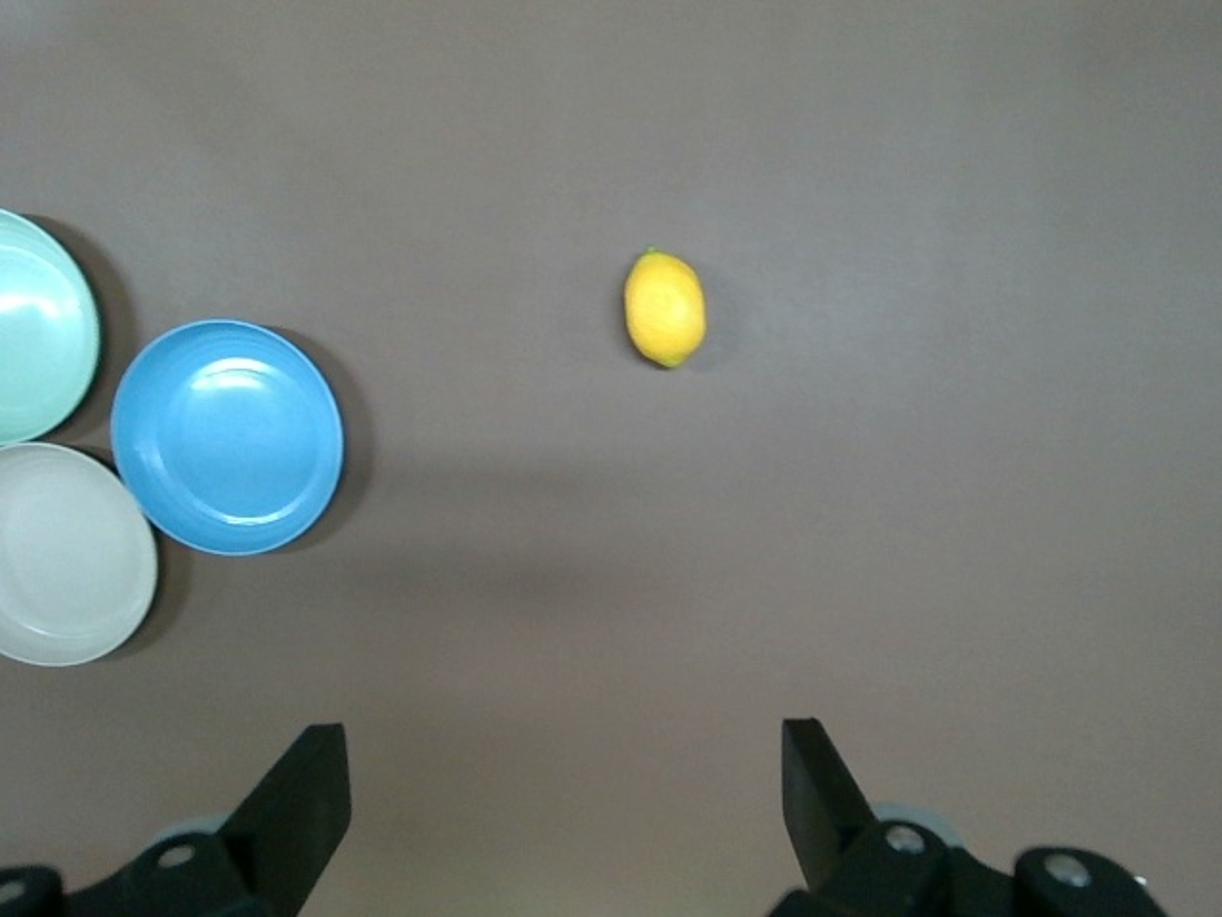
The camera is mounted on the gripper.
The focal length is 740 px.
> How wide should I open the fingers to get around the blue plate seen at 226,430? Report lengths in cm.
19.3cm
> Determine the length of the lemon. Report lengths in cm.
8.8cm
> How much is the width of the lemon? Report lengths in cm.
5.7cm
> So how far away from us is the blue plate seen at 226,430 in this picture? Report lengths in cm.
62.9cm
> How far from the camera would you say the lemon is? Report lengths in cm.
54.8cm
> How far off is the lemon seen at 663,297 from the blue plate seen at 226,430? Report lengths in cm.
39.0cm
